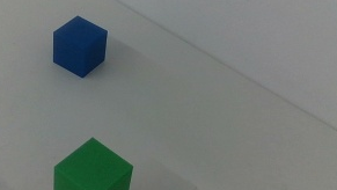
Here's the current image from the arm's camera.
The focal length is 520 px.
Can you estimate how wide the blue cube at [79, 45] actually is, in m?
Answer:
roughly 0.081 m
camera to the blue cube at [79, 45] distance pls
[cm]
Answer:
roughly 67.1 cm
